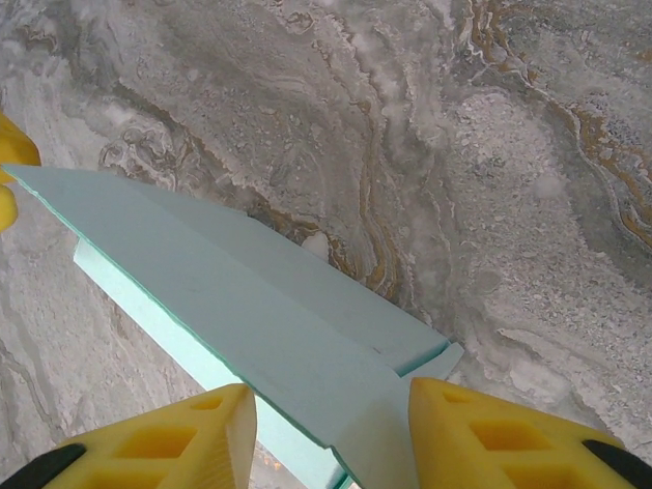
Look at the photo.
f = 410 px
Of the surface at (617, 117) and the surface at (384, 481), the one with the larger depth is the surface at (617, 117).
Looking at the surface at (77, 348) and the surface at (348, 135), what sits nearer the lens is the surface at (348, 135).
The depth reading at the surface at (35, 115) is 0.396 meters.
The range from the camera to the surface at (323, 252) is 0.241 meters.
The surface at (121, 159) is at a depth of 0.331 meters.
